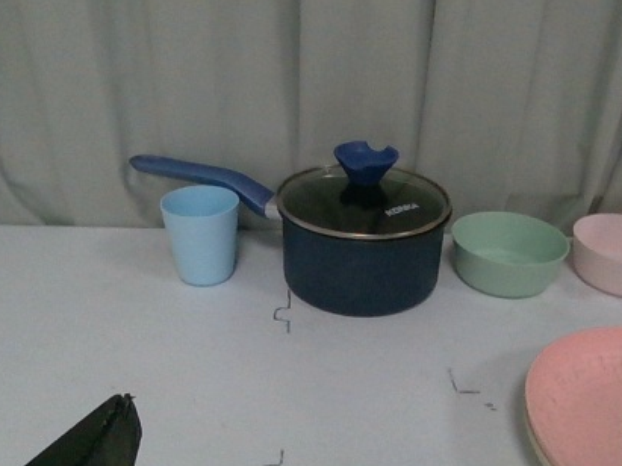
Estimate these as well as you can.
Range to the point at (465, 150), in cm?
~64.7 cm

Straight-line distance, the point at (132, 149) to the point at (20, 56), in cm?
~13.5 cm

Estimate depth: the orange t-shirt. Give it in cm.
orange t-shirt not visible

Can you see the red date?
no

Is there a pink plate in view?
yes

